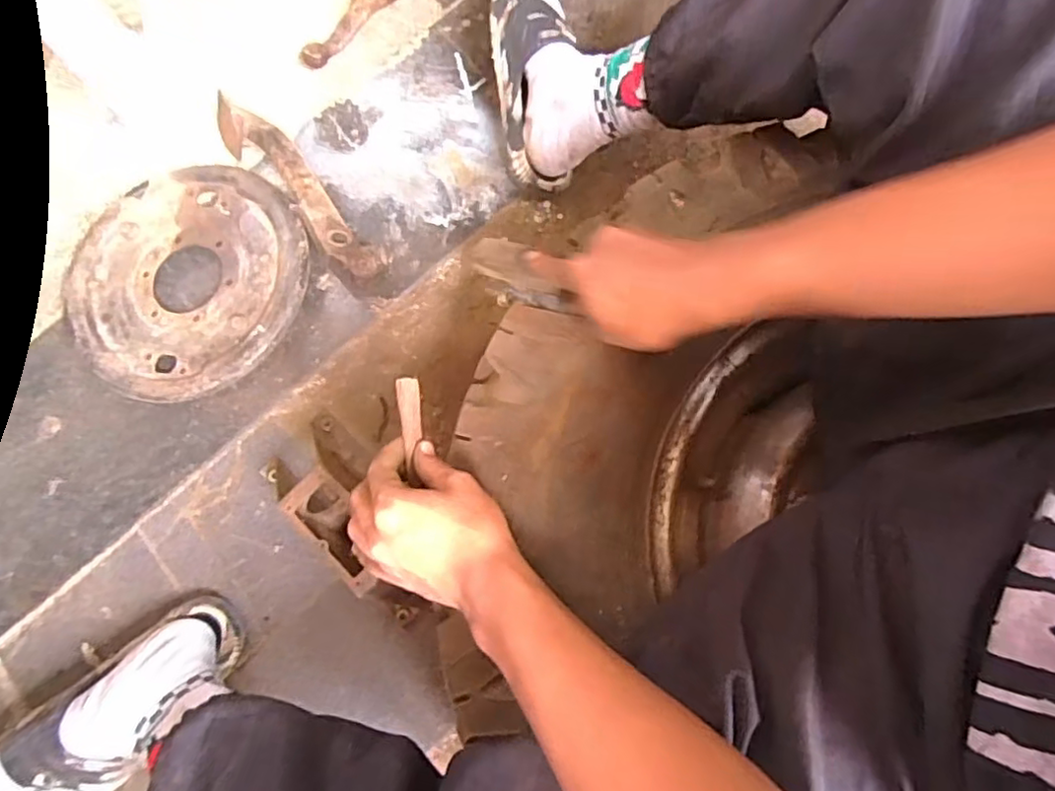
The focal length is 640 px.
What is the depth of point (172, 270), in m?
0.756
